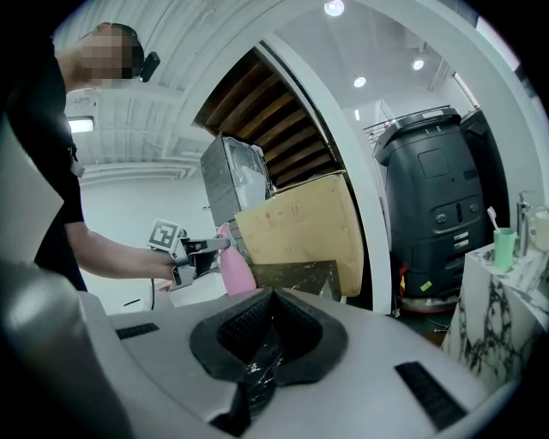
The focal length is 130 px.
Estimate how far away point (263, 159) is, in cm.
143.5
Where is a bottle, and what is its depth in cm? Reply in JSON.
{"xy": [234, 271], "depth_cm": 33.0}
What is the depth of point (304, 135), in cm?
168.1
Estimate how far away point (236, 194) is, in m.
1.044
